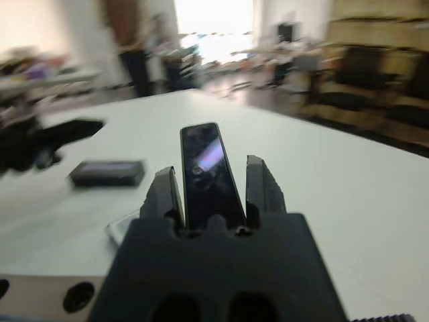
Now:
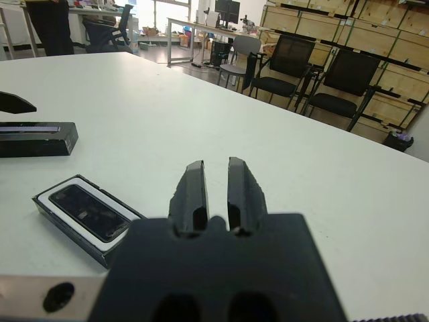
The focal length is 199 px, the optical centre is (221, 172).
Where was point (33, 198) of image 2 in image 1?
[106, 227]
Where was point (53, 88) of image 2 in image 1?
[133, 129]
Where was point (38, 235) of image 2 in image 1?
[106, 258]
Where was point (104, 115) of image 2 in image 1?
[167, 150]
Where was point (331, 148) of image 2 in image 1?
[404, 181]
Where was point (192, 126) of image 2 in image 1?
[241, 158]
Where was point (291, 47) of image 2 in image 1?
[360, 58]
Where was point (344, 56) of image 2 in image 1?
out of view
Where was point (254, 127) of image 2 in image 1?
[306, 156]
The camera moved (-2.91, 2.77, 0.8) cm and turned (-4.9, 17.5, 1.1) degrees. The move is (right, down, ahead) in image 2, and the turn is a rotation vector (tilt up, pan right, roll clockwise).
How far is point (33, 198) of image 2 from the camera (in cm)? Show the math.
In image 1: (106, 227)
Lens distortion: small
Corrected for the turn = (106, 227) rotated by (4.9, -17.5, -1.1) degrees = (10, 225)
Shift in y = 225 − 198 = 27 px
Pixels from centre = 225 − 172 = 53 px
Depth = (focal length × move down − pixels from centre × move ahead) / shift = (199 × 2.77 − 53 × 0.8) / 27 = (551.23 − 42.4) / 27 = 508.83 / 27 = 18.8 cm
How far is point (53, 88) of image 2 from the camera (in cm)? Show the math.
In image 1: (133, 129)
Lens distortion: small
Corrected for the turn = (133, 129) rotated by (4.9, -17.5, -1.1) degrees = (41, 102)
Shift in y = 102 − 88 = 14 px
Pixels from centre = 102 − 172 = -70 px
Depth = (focal length × move down − pixels from centre × move ahead) / shift = (199 × 2.77 − (-70) × 0.8) / 14 = (551.23 − (-56)) / 14 = 607.23 / 14 = 43.4 cm
